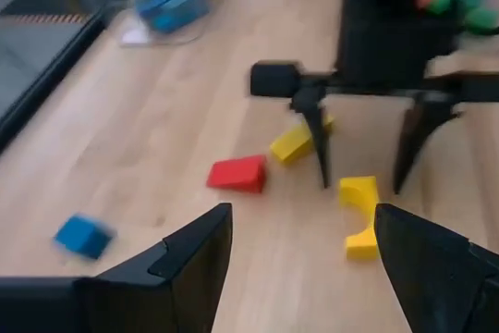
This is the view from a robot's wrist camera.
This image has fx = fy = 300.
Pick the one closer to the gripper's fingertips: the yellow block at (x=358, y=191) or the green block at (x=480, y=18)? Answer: the yellow block
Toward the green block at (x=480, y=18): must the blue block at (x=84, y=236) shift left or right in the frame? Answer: right
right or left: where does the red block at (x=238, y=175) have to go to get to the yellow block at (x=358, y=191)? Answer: right
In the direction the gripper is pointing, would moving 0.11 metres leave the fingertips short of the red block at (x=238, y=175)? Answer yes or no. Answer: yes
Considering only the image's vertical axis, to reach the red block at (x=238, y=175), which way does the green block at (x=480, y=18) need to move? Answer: down
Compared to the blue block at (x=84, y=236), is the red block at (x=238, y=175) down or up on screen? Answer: up
